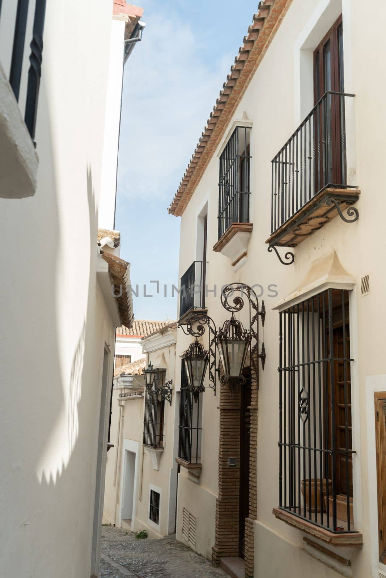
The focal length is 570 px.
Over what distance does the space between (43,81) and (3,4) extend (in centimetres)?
58

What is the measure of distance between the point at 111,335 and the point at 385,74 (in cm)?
485

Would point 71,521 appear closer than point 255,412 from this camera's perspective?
Yes

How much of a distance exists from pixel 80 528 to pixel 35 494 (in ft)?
7.77

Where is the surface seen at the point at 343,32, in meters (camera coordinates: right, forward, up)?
(1.44, 5.47, 2.47)

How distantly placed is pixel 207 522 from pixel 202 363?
2.55 m

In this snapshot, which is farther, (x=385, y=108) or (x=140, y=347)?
(x=140, y=347)

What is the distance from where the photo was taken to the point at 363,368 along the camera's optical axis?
4531 mm

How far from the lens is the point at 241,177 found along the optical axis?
909 cm

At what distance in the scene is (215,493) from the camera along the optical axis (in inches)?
350

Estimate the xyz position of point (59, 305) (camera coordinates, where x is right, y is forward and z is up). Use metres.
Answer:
(-0.68, 2.90, -0.08)

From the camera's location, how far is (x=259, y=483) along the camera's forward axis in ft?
22.9

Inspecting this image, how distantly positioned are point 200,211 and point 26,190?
35.3 ft

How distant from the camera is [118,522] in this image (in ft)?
54.5

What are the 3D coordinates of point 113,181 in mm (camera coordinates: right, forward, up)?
(-911, 6523, 1237)

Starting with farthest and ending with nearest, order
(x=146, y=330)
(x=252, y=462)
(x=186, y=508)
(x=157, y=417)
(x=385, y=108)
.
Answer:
(x=146, y=330), (x=157, y=417), (x=186, y=508), (x=252, y=462), (x=385, y=108)

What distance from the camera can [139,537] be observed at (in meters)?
13.5

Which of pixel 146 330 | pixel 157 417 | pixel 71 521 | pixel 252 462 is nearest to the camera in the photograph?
pixel 71 521

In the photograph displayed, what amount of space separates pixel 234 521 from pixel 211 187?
598 cm

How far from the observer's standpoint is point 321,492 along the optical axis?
467cm

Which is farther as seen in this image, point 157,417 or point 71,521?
point 157,417

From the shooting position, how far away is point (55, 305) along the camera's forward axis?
9.07ft

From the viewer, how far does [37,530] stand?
2463mm
